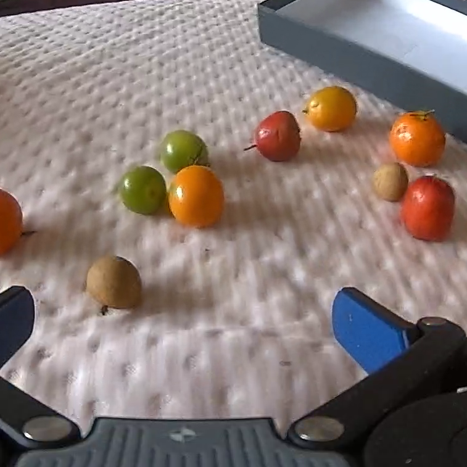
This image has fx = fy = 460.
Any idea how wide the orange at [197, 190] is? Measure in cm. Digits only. 3.0
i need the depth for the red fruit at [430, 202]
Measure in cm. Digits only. 21.9
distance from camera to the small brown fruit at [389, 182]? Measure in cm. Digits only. 25.5
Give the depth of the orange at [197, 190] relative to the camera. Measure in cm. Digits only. 24.2
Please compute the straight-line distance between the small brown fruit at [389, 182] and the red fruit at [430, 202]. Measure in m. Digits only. 0.038
